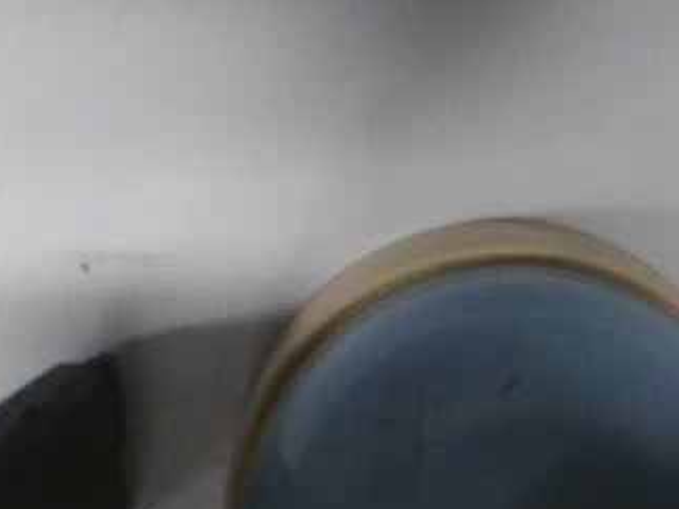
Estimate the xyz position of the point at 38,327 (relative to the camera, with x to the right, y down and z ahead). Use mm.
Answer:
(-36, 9, 131)

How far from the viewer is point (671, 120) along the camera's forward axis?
12.2 cm

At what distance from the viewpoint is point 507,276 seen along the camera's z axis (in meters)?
0.108

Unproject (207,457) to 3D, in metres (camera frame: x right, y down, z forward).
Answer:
(-0.016, 0.025, 0.133)

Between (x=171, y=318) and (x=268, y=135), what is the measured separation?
0.083 feet

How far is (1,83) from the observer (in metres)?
0.126

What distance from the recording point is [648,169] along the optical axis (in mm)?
123

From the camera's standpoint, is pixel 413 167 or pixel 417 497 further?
pixel 413 167

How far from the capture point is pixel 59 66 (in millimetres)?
125

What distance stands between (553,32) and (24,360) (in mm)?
75

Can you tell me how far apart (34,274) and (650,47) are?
0.260 feet

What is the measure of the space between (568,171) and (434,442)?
0.143ft

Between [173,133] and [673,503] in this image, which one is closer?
[673,503]

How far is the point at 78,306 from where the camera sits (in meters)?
0.130

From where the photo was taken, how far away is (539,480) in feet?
0.305

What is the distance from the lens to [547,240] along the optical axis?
11.9cm

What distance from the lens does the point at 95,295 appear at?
13.0 cm

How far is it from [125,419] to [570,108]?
0.217ft

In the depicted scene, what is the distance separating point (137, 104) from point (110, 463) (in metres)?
0.041

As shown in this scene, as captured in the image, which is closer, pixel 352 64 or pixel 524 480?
pixel 524 480

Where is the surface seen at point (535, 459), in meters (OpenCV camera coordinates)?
(0.018, 0.019, 0.094)
